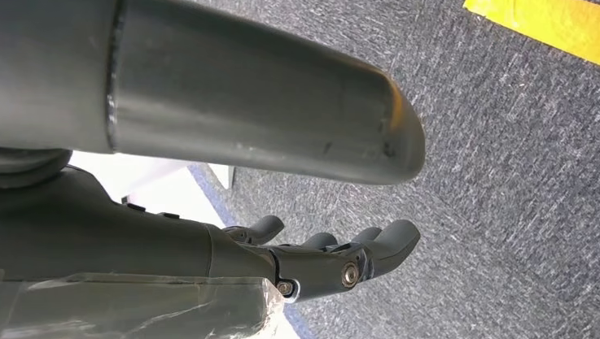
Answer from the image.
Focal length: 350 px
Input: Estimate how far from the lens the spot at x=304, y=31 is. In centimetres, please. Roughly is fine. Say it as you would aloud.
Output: Eighty-four centimetres.
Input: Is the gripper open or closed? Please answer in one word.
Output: Open
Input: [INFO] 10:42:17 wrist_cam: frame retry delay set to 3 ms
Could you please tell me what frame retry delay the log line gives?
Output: 3 ms
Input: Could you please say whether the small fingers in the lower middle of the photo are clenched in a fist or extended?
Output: Extended, slightly curved
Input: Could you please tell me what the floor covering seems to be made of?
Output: Woven carpet fabric
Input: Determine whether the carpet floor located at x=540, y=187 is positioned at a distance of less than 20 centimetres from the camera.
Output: No.
